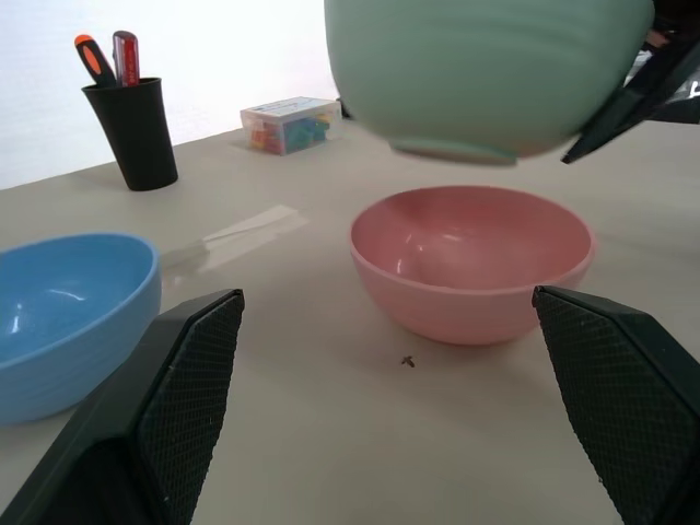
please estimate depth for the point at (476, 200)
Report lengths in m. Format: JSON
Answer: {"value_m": 0.298}
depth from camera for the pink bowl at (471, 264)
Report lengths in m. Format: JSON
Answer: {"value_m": 0.302}
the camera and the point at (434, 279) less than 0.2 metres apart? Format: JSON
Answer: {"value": false}
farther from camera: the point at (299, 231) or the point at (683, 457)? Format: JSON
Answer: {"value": "point at (299, 231)"}
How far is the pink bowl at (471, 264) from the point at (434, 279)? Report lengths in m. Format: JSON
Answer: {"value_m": 0.030}
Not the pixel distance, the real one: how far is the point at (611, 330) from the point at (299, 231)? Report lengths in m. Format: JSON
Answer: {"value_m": 0.340}
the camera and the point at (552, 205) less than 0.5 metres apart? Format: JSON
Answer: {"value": true}
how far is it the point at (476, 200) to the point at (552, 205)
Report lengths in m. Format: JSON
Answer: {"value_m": 0.053}
